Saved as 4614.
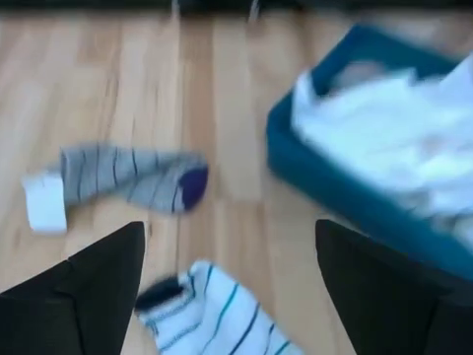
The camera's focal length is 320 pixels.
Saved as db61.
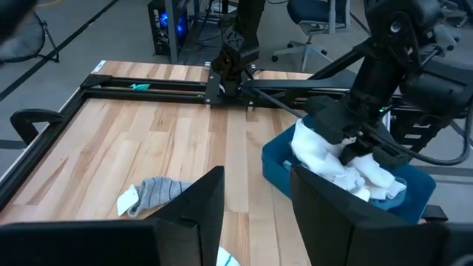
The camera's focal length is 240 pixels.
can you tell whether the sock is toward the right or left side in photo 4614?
Left
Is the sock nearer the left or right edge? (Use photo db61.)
Right
